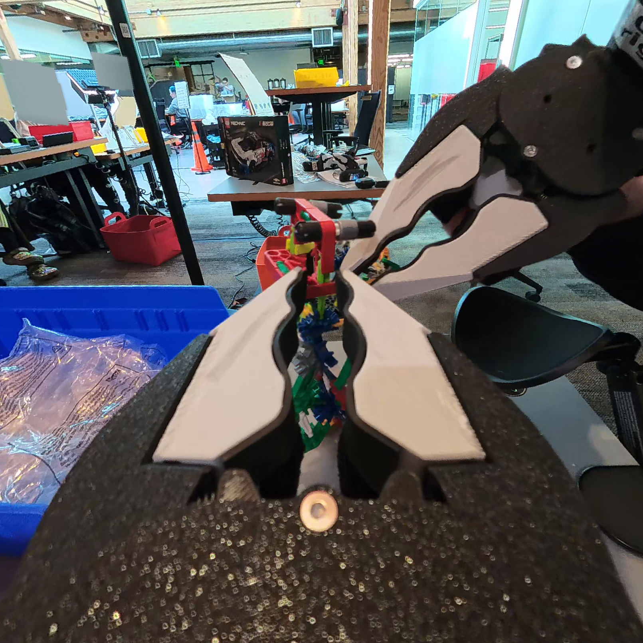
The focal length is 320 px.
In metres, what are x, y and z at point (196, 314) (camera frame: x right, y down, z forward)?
(-0.131, -0.009, 0.339)

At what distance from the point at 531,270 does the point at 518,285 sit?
245 mm

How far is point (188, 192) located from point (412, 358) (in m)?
4.666

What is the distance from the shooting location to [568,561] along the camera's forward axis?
5.0cm

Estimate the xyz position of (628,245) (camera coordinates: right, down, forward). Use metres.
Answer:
(0.233, -0.058, 0.239)

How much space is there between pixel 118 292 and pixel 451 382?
0.356m

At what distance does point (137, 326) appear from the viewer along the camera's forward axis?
13.93 inches

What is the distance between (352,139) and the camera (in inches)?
98.73

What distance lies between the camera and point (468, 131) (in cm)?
15.2

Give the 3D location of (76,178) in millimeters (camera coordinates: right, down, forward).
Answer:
(-1867, -1100, 2422)

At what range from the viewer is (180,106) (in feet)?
14.484

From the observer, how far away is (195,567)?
0.047 meters

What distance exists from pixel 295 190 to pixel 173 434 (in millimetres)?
1347

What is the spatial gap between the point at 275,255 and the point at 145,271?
2443 mm

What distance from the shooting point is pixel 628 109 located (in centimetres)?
13.4

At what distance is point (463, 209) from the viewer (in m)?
0.182

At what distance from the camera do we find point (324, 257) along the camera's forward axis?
0.472 feet
